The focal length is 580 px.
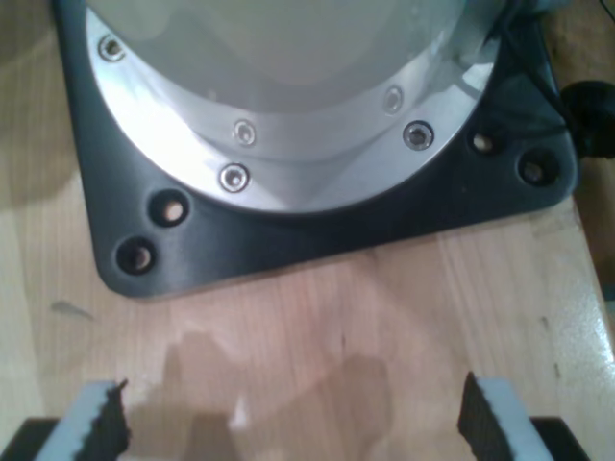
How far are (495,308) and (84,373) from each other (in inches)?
4.93

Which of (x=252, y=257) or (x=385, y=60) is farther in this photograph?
(x=252, y=257)

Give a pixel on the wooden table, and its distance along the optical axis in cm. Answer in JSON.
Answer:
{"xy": [336, 317], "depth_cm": 17.7}

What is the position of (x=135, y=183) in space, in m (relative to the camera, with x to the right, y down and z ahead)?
(-0.053, -0.016, 0.180)

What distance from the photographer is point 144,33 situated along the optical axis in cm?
11.1

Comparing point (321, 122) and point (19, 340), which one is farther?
point (19, 340)

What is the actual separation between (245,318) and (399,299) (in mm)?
47

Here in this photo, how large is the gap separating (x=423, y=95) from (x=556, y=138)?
0.150 feet

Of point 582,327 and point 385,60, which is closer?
point 385,60

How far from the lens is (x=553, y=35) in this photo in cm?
18.8

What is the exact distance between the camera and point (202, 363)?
17.7 cm

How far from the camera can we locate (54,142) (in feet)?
0.617

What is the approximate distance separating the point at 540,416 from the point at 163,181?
0.431ft

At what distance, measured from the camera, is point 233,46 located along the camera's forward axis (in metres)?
0.107

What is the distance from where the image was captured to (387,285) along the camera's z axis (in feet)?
0.584

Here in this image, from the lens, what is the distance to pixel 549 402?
0.172 m

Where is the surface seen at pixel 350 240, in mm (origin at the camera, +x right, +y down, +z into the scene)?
(13, 2, 176)

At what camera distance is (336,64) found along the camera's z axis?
116 mm
